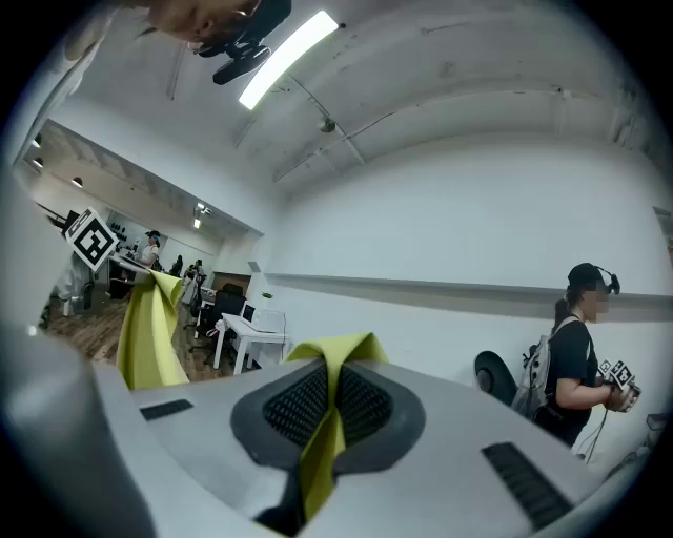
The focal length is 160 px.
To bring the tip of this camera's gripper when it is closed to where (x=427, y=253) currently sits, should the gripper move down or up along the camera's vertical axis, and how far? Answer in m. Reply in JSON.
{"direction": "up", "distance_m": 0.189}

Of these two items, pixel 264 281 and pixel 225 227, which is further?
pixel 225 227

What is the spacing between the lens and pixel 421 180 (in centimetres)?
121.3

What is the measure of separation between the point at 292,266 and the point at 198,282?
2188 mm

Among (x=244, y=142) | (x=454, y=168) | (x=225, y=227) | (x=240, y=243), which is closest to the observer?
(x=454, y=168)

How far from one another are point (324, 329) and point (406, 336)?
79.0 cm

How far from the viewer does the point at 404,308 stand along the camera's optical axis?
1.130m

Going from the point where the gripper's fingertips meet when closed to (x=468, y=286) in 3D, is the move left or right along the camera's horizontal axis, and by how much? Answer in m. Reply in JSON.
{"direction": "right", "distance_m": 0.842}

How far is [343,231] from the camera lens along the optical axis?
1.601m

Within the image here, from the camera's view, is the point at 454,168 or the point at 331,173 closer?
the point at 454,168

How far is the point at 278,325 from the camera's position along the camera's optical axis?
5.288 feet

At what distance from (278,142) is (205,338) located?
3.489 m

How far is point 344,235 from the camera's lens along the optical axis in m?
1.566

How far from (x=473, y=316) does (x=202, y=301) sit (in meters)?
3.497

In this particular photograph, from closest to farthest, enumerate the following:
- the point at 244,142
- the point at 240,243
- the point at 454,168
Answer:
the point at 454,168 < the point at 244,142 < the point at 240,243

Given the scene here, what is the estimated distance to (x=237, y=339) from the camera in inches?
88.99

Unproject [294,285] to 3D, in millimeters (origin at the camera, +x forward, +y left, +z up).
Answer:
(2055, 552, -158)

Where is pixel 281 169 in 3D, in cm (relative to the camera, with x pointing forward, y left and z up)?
(247.2, 99.6, 186.9)

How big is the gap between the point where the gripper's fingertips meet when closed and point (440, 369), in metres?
1.149

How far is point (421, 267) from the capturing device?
100.2 cm

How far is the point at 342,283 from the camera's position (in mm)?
1579

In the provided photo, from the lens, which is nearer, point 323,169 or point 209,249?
point 323,169

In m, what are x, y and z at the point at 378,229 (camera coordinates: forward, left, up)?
(1.334, -0.361, 0.383)

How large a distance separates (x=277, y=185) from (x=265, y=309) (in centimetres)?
237.5

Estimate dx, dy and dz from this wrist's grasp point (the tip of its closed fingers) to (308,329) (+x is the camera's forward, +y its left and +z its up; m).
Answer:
(1.544, 0.297, -0.554)

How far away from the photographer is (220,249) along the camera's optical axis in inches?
208.92

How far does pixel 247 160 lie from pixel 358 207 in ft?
7.416
